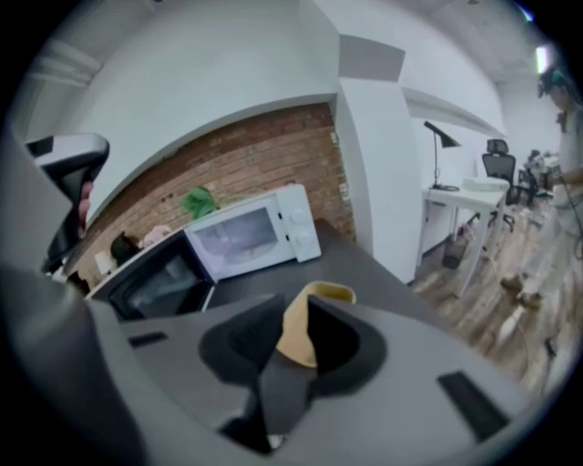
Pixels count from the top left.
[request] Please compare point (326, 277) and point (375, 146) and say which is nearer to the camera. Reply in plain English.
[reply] Pretty sure it's point (326, 277).
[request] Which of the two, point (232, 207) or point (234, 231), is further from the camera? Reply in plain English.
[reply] Point (234, 231) is the farther one.
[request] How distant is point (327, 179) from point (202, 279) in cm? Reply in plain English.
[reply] Roughly 77.4 cm in a straight line.
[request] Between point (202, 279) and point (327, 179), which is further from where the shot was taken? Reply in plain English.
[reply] point (327, 179)
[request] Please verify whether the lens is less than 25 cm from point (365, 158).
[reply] No
